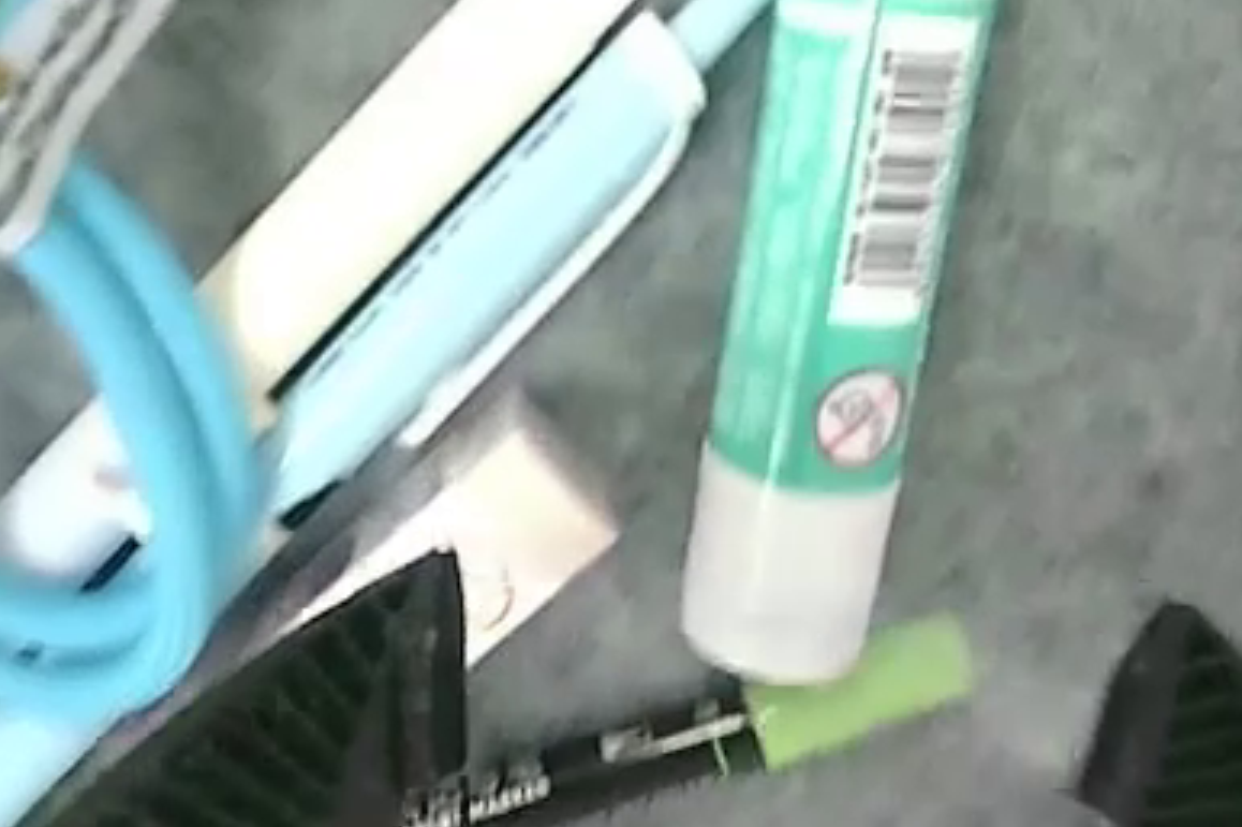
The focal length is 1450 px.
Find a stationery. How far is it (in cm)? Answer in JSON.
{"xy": [867, 220], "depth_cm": 13.9}
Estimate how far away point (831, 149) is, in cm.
13.7
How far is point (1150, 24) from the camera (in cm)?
14.9
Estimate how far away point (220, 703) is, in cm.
10.9
